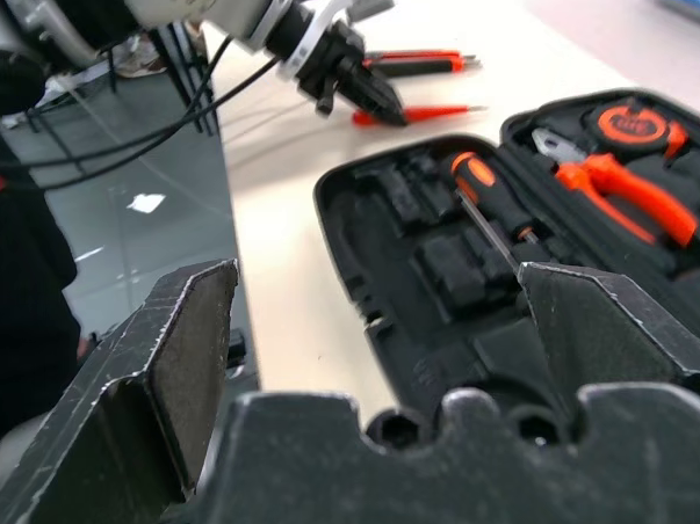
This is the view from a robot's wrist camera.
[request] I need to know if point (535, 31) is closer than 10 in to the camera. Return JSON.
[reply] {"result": false}
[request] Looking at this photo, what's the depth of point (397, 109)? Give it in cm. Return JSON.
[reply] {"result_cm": 39.0}
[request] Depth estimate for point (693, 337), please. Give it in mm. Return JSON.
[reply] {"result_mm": 64}
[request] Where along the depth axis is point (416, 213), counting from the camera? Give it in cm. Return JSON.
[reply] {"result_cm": 30.5}
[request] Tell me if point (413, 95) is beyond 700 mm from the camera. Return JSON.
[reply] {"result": false}
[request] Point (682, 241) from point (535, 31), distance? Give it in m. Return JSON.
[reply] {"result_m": 0.336}
